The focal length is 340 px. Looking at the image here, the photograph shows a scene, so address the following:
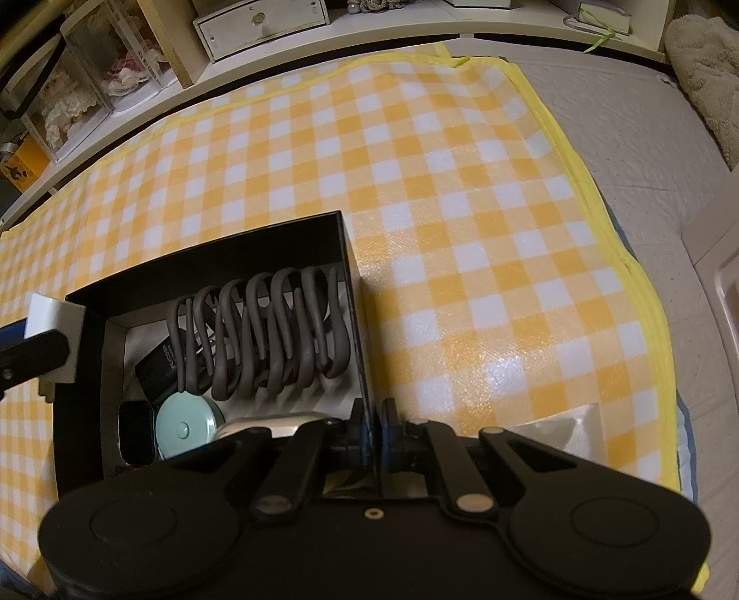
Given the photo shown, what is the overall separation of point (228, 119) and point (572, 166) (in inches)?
11.66

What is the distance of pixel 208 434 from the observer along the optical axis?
175 mm

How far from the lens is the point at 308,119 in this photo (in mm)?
253

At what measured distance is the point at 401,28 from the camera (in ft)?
0.973

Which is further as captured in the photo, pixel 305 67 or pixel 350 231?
pixel 305 67

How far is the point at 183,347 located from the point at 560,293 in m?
0.206

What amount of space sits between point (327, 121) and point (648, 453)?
0.328 m

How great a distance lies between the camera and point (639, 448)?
0.463 feet

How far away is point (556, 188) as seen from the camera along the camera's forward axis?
20.1 cm

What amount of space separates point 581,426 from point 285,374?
14.6cm

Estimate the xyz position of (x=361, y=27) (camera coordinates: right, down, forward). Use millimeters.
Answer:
(-18, -361, 308)

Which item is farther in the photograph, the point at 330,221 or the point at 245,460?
the point at 330,221

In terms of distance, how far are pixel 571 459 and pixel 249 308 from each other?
0.148m

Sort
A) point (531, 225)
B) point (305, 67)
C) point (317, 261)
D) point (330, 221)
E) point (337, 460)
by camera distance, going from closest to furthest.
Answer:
point (337, 460), point (330, 221), point (317, 261), point (531, 225), point (305, 67)

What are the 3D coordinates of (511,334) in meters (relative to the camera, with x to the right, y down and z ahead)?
(0.073, 0.007, 0.175)

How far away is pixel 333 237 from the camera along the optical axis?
15.9cm

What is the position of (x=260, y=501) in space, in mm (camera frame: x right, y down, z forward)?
(-21, 32, 54)

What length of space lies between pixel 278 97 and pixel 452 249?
22.5cm

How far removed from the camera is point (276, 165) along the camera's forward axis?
243 millimetres

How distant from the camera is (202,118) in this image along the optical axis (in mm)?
268

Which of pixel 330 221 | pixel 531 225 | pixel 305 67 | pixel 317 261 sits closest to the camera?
pixel 330 221

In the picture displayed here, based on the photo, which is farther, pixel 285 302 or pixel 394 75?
pixel 394 75

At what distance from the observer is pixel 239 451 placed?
0.246ft
